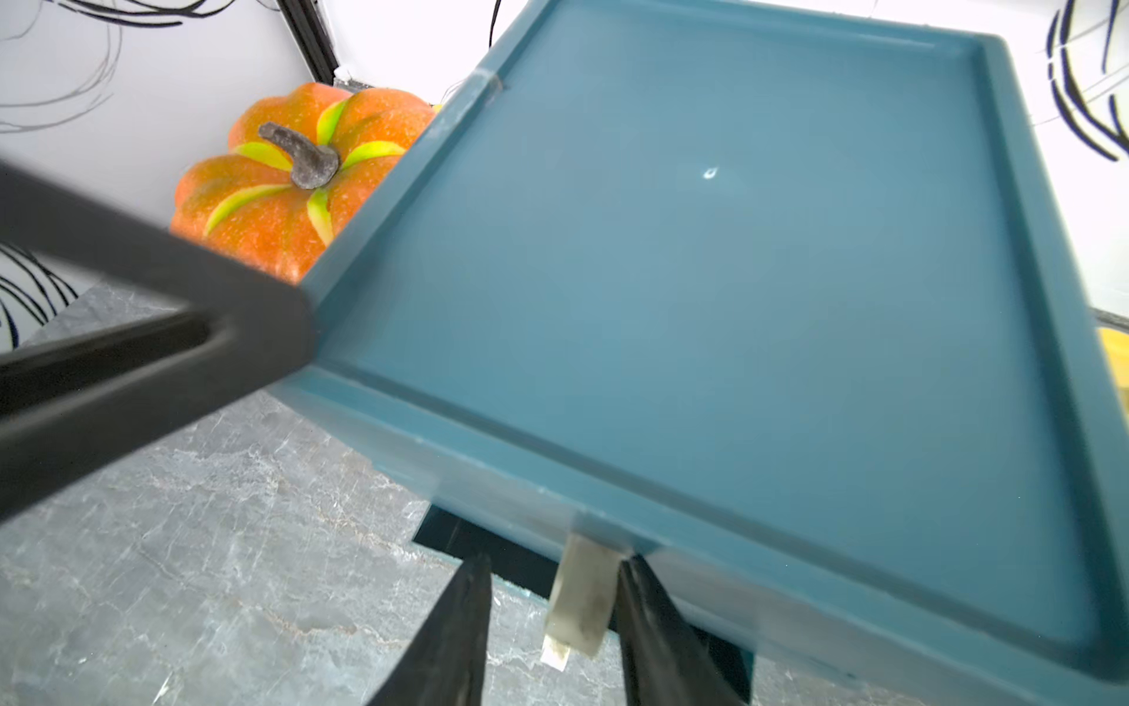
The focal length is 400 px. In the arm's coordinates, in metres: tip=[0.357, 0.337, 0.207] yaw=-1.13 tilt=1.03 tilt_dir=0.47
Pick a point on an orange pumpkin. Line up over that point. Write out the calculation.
Orange pumpkin: at (268, 202)
Spot straight below the gripper: (555, 576)
Error right in the image ≈ -0.191 m
Error up in the image ≈ 0.204 m
Image right, in the arm's axes = (cos(yaw), sin(yaw)) = (cos(-1.13), sin(-1.13)) = (0.427, -0.904)
Image up, in the arm's axes = (-sin(yaw), cos(yaw)) = (0.904, 0.427)
Move = error right · image right + error up · image up = -0.191 · (0.427, -0.904) + 0.204 · (0.904, 0.427) = (0.103, 0.260) m
Target = tip + move = (0.357, 0.337) + (0.103, 0.260) = (0.460, 0.597) m
Length of the move = √(0.103² + 0.260²) = 0.280 m
Lined up before moving (within 0.02 m)? 0.280 ≥ 0.02, so no
